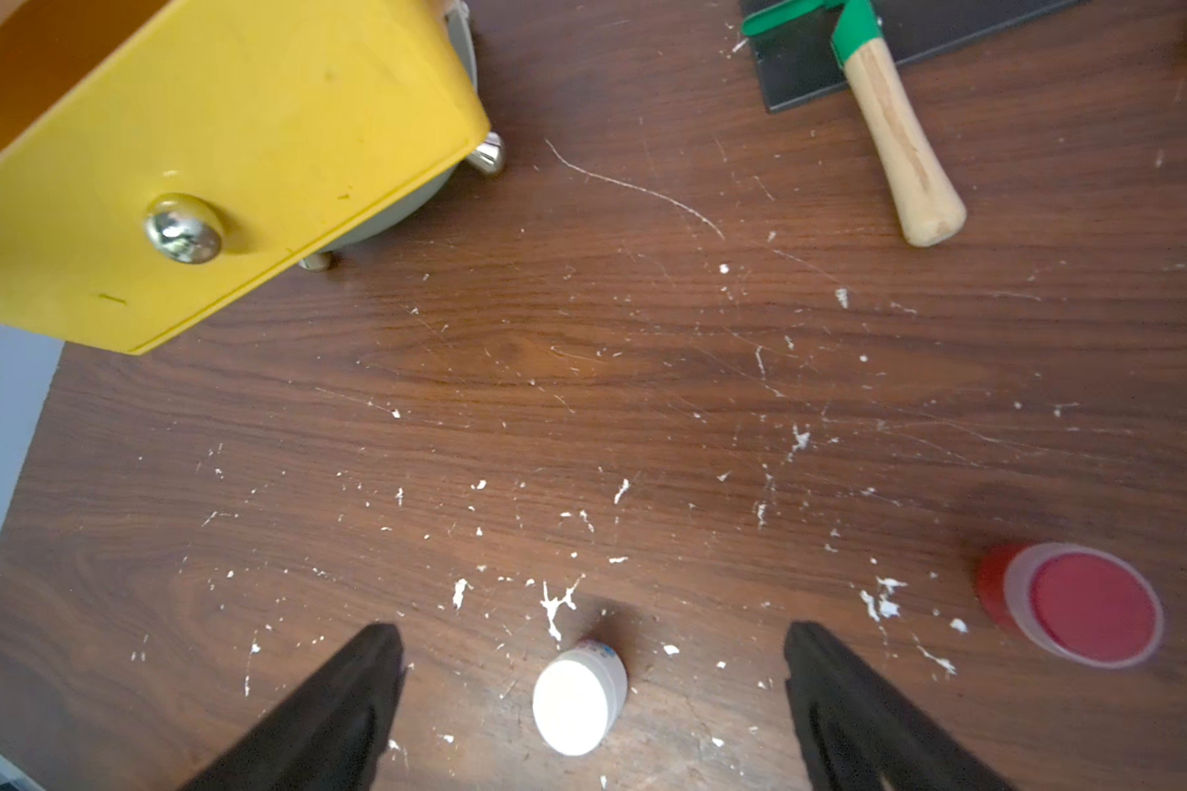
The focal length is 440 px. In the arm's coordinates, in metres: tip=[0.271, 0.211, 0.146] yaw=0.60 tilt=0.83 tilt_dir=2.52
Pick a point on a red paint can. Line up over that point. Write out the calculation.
Red paint can: pixel (1061, 595)
Spot straight below the gripper: (669, 595)
Error right in the image: about 0.130 m
Error up in the image: about 0.007 m
Image right, in the arm's axes = (cos(yaw), sin(yaw)) = (cos(0.60), sin(0.60)) = (0.825, 0.565)
Image up, in the arm's axes = (-sin(yaw), cos(yaw)) = (-0.565, 0.825)
Move = error right * image right + error up * image up = 0.130 * (0.825, 0.565) + 0.007 * (-0.565, 0.825) = (0.103, 0.079) m
Target = tip + move = (0.271, 0.211) + (0.103, 0.079) = (0.374, 0.290) m
Distance to move = sqrt(0.103^2 + 0.079^2) = 0.130 m
Lined up to begin with (within 0.02 m)? 0.130 >= 0.02, so no
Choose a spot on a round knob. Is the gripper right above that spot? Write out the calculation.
Round knob: pixel (181, 223)
Spot straight below the gripper: (669, 595)
Error right in the image: about -0.141 m
Error up in the image: about 0.122 m
Image right, in the arm's axes = (cos(yaw), sin(yaw)) = (cos(0.60), sin(0.60)) = (0.825, 0.565)
Image up, in the arm's axes = (-sin(yaw), cos(yaw)) = (-0.565, 0.825)
Move = error right * image right + error up * image up = -0.141 * (0.825, 0.565) + 0.122 * (-0.565, 0.825) = (-0.185, 0.021) m
Target = tip + move = (0.271, 0.211) + (-0.185, 0.021) = (0.086, 0.232) m
Distance to move = sqrt((-0.185)^2 + 0.021^2) = 0.186 m
Lined up (within 0.02 m)? 0.186 >= 0.02, so no
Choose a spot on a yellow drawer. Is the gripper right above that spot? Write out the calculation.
Yellow drawer: pixel (291, 111)
Spot straight below the gripper: (669, 595)
Error right in the image: about -0.090 m
Error up in the image: about 0.148 m
Image right, in the arm's axes = (cos(yaw), sin(yaw)) = (cos(0.60), sin(0.60)) = (0.825, 0.565)
Image up, in the arm's axes = (-sin(yaw), cos(yaw)) = (-0.565, 0.825)
Move = error right * image right + error up * image up = -0.090 * (0.825, 0.565) + 0.148 * (-0.565, 0.825) = (-0.158, 0.071) m
Target = tip + move = (0.271, 0.211) + (-0.158, 0.071) = (0.113, 0.282) m
Distance to move = sqrt((-0.158)^2 + 0.071^2) = 0.173 m
Lined up (within 0.02 m)? 0.173 >= 0.02, so no
